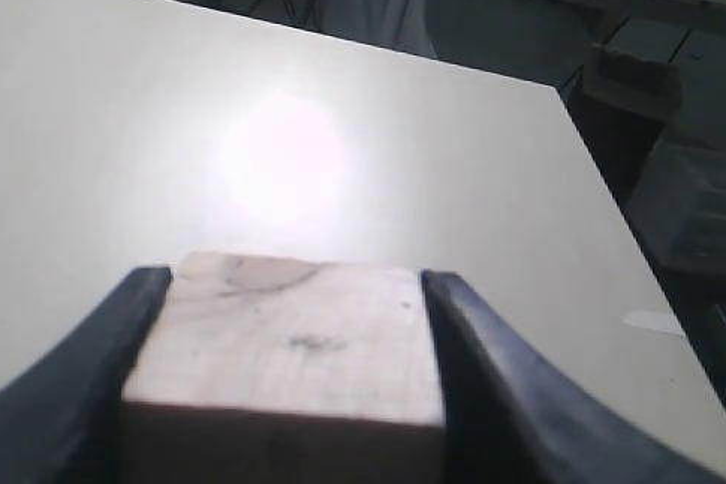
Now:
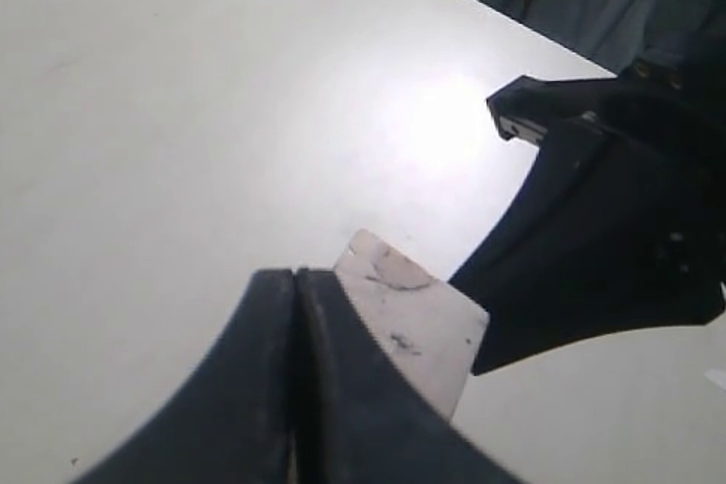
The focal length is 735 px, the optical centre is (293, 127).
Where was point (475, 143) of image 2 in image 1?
[323, 162]
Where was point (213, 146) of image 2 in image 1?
[29, 260]
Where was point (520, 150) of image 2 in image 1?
[369, 156]
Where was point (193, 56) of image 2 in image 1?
out of view
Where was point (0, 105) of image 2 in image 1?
out of view
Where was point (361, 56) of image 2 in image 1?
[175, 108]
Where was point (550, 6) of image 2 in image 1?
[338, 24]
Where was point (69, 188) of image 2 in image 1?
out of view
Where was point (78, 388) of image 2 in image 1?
out of view
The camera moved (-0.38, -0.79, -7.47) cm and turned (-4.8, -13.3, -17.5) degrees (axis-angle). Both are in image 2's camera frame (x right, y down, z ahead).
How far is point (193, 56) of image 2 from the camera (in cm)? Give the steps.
In image 1: out of view, so can't triangulate
Estimated depth ≈ 61.3 cm
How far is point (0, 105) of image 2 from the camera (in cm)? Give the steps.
In image 1: out of view, so can't triangulate
Estimated depth ≈ 50.0 cm
